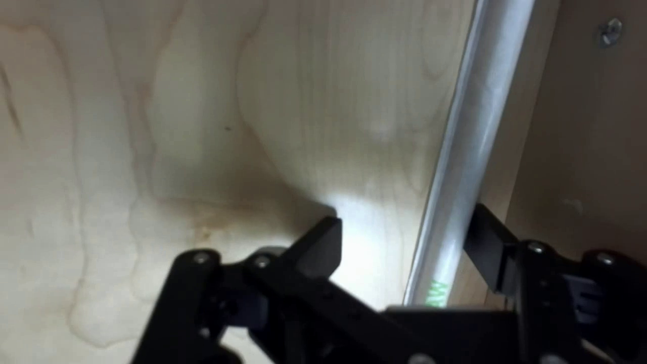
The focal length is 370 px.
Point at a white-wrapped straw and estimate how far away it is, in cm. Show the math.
Location: (472, 143)
Edges: (442, 145), (489, 157)
Span in the image = sqrt((489 - 442)^2 + (157 - 145)^2) = 49 px
True span ≈ 1.8 cm
Distance = focal length * true span / span in the image = 370 * 1.8 / 49 = 13.6 cm
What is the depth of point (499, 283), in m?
0.138
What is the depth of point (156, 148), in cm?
12.5
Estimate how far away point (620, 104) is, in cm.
11.4
